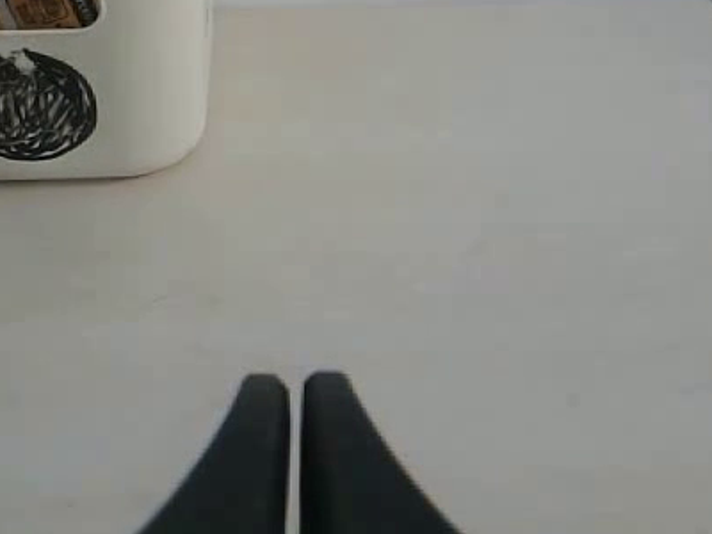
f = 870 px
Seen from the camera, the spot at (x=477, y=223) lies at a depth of 0.45 metres.
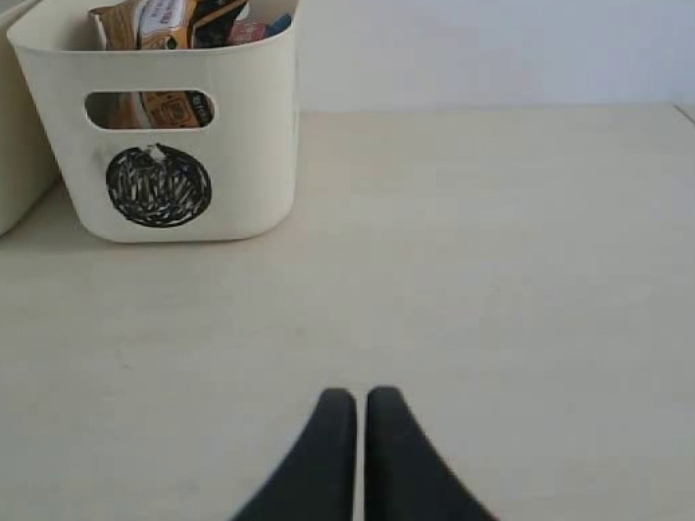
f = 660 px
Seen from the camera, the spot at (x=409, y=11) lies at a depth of 0.62 metres.
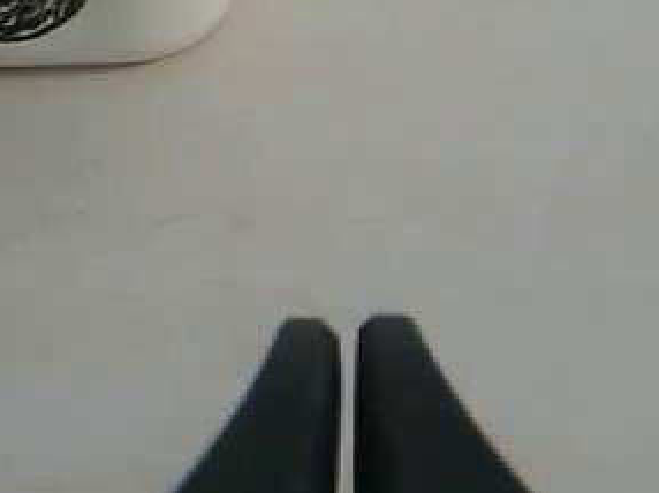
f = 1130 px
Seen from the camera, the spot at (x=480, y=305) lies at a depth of 0.37 metres.
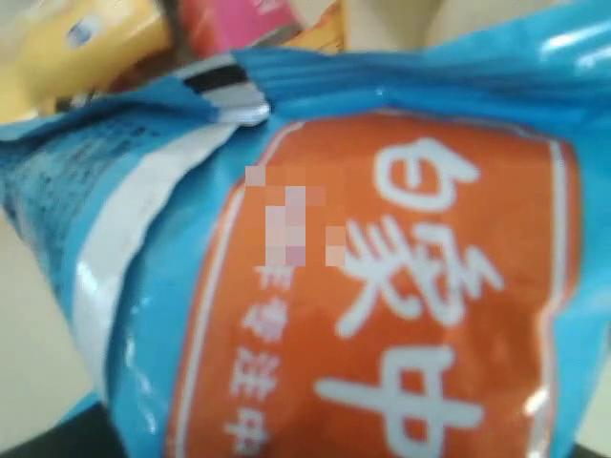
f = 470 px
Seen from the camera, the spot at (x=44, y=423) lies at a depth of 0.30 metres.
